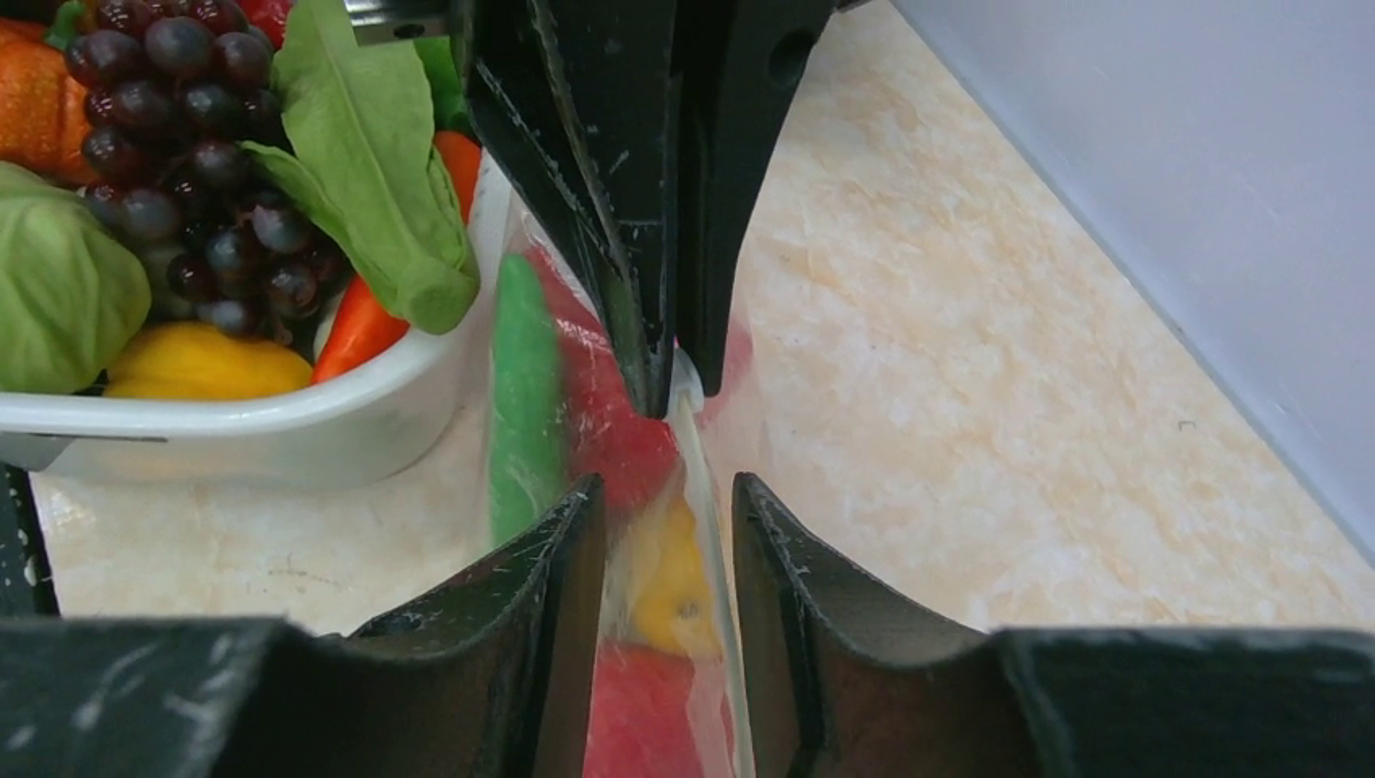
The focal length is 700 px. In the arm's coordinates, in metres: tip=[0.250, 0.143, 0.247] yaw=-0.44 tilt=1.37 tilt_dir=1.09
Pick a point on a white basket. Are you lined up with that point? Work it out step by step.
White basket: pixel (83, 428)
Spot straight below the gripper: (572, 650)
Gap right in the image ≈ -0.171 m
Gap up in the image ≈ 0.042 m
Image right, in the arm's axes = (cos(yaw), sin(yaw)) = (cos(-0.44), sin(-0.44)) = (0.905, -0.426)
Image up, in the arm's axes = (-sin(yaw), cos(yaw)) = (0.426, 0.905)
Move = gap right × image right + gap up × image up = -0.171 × (0.905, -0.426) + 0.042 × (0.426, 0.905) = (-0.137, 0.111) m
New position = tip + move = (0.250, 0.143) + (-0.137, 0.111) = (0.113, 0.254) m
Distance to move = √((-0.137)² + 0.111²) = 0.176 m
Lined up (within 0.02 m)? 0.176 ≥ 0.02, so no
